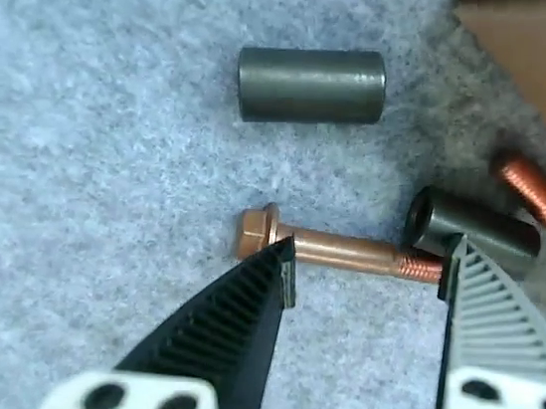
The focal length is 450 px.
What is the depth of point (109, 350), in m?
0.138
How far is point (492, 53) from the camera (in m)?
0.110
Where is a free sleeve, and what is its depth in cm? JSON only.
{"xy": [309, 87], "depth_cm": 10.2}
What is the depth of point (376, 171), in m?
0.125
